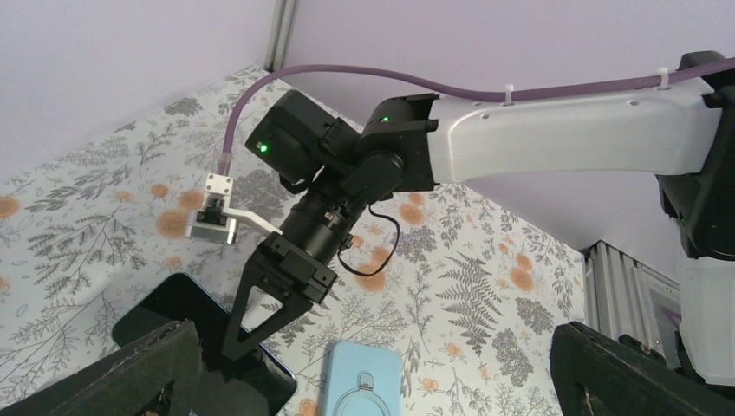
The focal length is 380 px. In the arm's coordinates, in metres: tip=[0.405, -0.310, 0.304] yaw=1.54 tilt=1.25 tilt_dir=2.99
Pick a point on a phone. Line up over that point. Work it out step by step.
Phone: pixel (249, 385)
Where the gripper would land: below the image
Error right in the image ~ -0.022 m
Error up in the image ~ 0.077 m
Image right, in the arm's axes = (cos(yaw), sin(yaw)) = (cos(1.54), sin(1.54)) = (0.031, 1.000)
Image up, in the arm's axes = (-sin(yaw), cos(yaw)) = (-1.000, 0.031)
Move = error right * image right + error up * image up = -0.022 * (0.031, 1.000) + 0.077 * (-1.000, 0.031) = (-0.078, -0.020) m
Target = tip + move = (0.405, -0.310) + (-0.078, -0.020) = (0.327, -0.330) m
Distance to move = sqrt((-0.078)**2 + (-0.020)**2) = 0.081 m
Lined up to begin with (within 0.02 m)? 0.081 >= 0.02, so no
